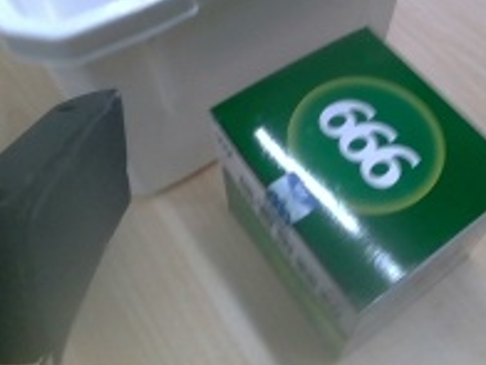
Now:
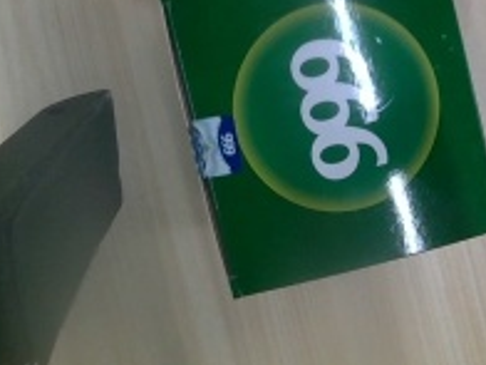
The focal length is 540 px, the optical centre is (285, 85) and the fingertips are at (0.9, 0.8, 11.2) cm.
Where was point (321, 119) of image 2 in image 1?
[358, 151]
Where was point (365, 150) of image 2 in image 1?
[400, 159]
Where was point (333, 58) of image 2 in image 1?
[348, 110]
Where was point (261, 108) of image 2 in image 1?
[312, 157]
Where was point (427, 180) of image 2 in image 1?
[454, 165]
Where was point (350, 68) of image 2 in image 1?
[363, 112]
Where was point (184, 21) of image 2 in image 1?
[235, 125]
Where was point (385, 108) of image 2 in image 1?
[399, 129]
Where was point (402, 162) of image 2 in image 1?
[430, 159]
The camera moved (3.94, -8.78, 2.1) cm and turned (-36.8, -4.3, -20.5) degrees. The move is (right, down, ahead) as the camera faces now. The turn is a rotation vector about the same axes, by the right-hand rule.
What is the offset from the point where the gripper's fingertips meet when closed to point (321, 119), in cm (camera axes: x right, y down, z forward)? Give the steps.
In image 1: (358, 151)
Lens distortion: small
Without the rotation = (358, 151) rotated by (36.8, 4.3, 20.5) degrees = (449, -182)
Disparity in y = -182 - 119 = -301 px
Pixels from centre = -182 - 85 = -267 px
Depth = (focal length · move down - pixels from centre · move ahead) / disparity = (540 · (-8.78) - (-267) · 2.1) / (-301) = (-4741.2 - (-560.7)) / (-301) = -4180.5 / (-301) = 13.9 cm
Right of the camera = (x - centre x) · depth / focal length = (321 - 285) · 13.9 / 540 = 0.9 cm
Down from the camera = (y - centre y) · depth / focal length = (119 - 85) · 13.9 / 540 = 0.9 cm
Offset = (right, down, depth) - fingertips = (0.9, 0.9, 13.9) - (0.9, 0.8, 11.2) = (0.0, 0.1, 2.7) cm
Between the fingers? no
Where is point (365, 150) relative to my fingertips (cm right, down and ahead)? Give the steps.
In image 1: (400, 159)
Lens distortion: small
Without the rotation = (400, 159) rotated by (36.8, 4.3, 20.5) degrees = (489, -155)
Disparity in y = -155 - 150 = -305 px
Pixels from centre = -155 - 85 = -240 px
Depth = (focal length · move down - pixels from centre · move ahead) / disparity = (540 · (-8.78) - (-240) · 2.1) / (-305) = (-4741.2 - (-504)) / (-305) = -4237.2 / (-305) = 13.9 cm
Right of the camera = (x - centre x) · depth / focal length = (365 - 285) · 13.9 / 540 = 2.1 cm
Down from the camera = (y - centre y) · depth / focal length = (150 - 85) · 13.9 / 540 = 1.7 cm
Offset = (right, down, depth) - fingertips = (2.1, 1.7, 13.9) - (0.9, 0.8, 11.2) = (1.2, 0.9, 2.7) cm
Between the fingers? no
